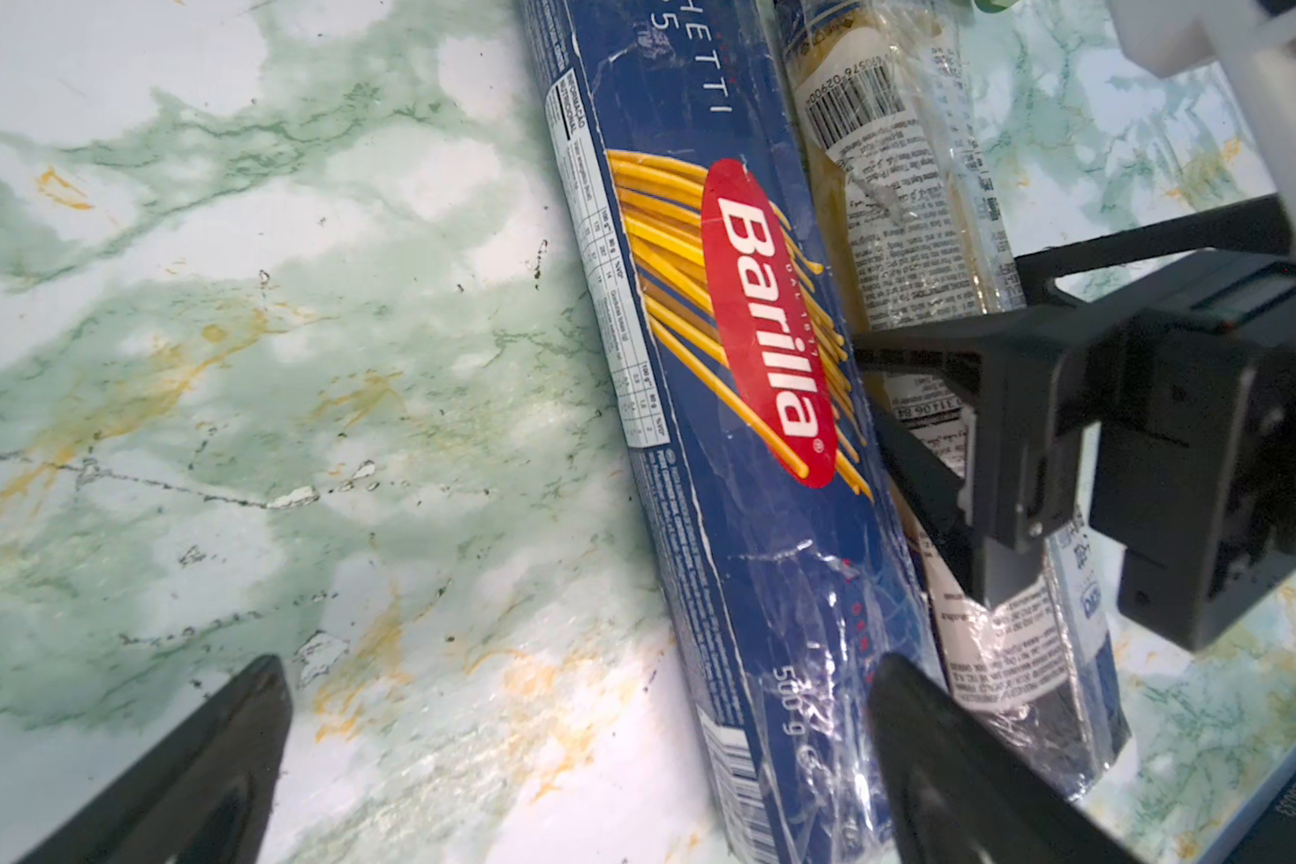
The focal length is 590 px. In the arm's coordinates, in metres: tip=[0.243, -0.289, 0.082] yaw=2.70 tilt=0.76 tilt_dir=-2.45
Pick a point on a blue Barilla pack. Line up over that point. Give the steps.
Blue Barilla pack: at (765, 490)
Where the gripper would land: (465, 605)
Error right in the image ≈ 0.067 m
Error up in the image ≈ 0.028 m
Image right, in the arm's axes = (cos(yaw), sin(yaw)) = (cos(2.70), sin(2.70)) = (-0.904, 0.427)
Image up, in the arm's axes = (-sin(yaw), cos(yaw)) = (-0.427, -0.904)
Move = error right × image right + error up × image up = 0.067 × (-0.904, 0.427) + 0.028 × (-0.427, -0.904) = (-0.073, 0.003) m
New position = tip + move = (0.243, -0.289) + (-0.073, 0.003) = (0.170, -0.286) m
Distance to move = √((-0.073)² + 0.003²) = 0.073 m
Already lined up (within 0.02 m)? 0.073 ≥ 0.02, so no
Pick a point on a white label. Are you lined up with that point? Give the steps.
White label: at (565, 111)
Where the gripper would land: (465, 605)
Error right in the image ≈ 0.018 m
Error up in the image ≈ 0.127 m
Image right, in the arm's axes = (cos(yaw), sin(yaw)) = (cos(2.70), sin(2.70)) = (-0.904, 0.427)
Image up, in the arm's axes = (-sin(yaw), cos(yaw)) = (-0.427, -0.904)
Move = error right × image right + error up × image up = 0.018 × (-0.904, 0.427) + 0.127 × (-0.427, -0.904) = (-0.071, -0.107) m
New position = tip + move = (0.243, -0.289) + (-0.071, -0.107) = (0.172, -0.396) m
Distance to move = √((-0.071)² + (-0.107)²) = 0.128 m
Lined up (within 0.02 m)? 0.128 ≥ 0.02, so no
